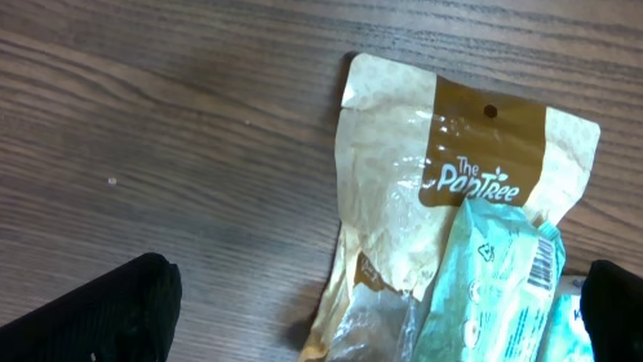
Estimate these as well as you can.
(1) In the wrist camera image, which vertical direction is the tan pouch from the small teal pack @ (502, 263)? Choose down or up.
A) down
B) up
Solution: B
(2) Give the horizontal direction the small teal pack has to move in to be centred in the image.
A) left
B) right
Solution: A
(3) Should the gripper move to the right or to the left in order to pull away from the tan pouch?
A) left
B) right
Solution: A
